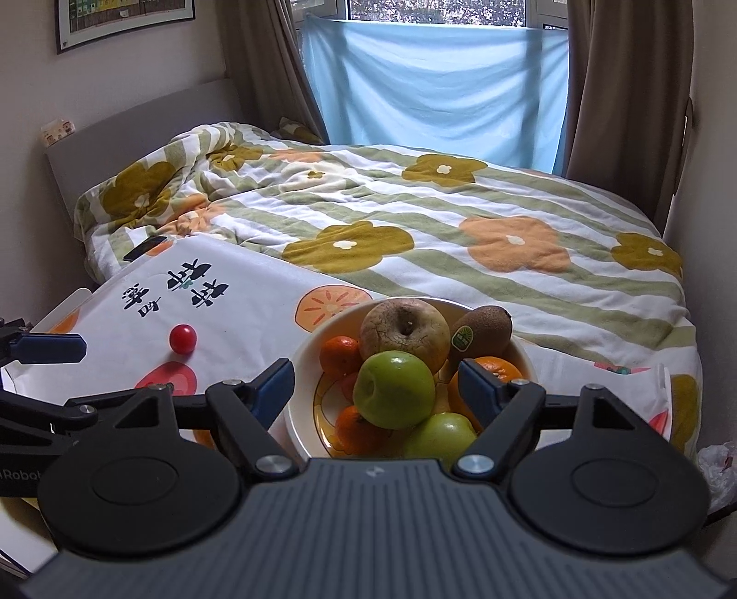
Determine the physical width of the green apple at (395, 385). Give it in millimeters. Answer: 52 millimeters
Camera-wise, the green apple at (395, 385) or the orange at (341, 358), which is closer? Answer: the green apple
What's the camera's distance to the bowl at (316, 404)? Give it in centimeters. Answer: 26.7 centimeters
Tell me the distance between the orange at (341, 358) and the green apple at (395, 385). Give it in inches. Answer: 3.2 inches
